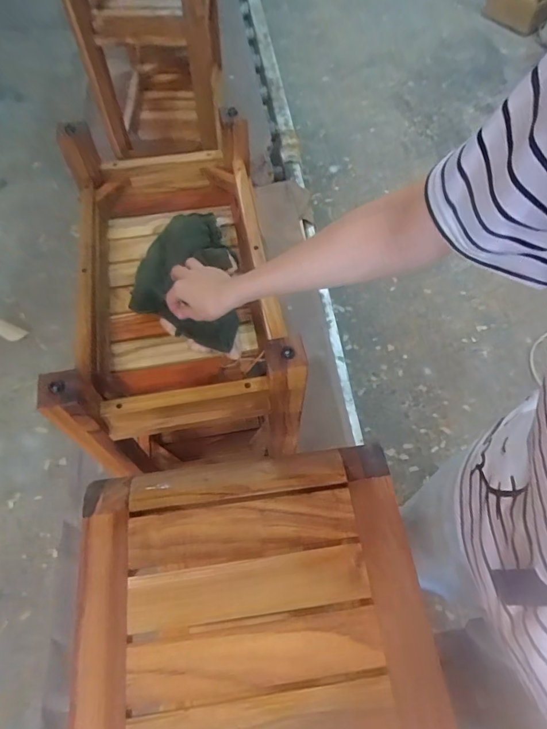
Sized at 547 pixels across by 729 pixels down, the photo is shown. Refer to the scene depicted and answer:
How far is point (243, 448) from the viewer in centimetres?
89.6

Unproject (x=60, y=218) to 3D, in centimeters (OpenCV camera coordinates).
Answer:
(-86.4, -59.2, 181.9)

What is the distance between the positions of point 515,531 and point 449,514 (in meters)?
0.11

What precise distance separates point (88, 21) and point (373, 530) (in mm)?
1215

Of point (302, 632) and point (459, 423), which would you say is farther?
point (459, 423)

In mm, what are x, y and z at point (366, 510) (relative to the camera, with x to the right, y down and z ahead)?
(90, 140, 433)

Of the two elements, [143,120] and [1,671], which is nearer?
[1,671]

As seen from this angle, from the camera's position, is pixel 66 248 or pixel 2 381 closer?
pixel 2 381

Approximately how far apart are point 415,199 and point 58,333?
4.521 feet

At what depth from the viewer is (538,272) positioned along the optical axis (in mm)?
301

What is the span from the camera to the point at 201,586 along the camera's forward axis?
40.0 cm

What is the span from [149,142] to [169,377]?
1136 millimetres

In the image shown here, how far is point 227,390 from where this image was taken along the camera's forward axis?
0.58 m

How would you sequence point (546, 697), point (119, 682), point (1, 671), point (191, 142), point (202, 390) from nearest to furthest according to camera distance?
point (546, 697)
point (119, 682)
point (202, 390)
point (1, 671)
point (191, 142)

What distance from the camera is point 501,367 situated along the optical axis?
151.6 cm

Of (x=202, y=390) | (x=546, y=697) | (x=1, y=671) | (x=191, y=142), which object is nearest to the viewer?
(x=546, y=697)

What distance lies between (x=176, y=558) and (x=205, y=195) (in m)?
0.63

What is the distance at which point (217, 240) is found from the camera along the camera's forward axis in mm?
760

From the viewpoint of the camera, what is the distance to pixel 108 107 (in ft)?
4.01

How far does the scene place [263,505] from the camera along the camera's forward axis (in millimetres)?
435

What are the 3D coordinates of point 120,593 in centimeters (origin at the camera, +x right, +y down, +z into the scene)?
(-13.6, 20.4, 39.9)

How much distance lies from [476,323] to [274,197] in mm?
833

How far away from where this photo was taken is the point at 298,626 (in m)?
0.39
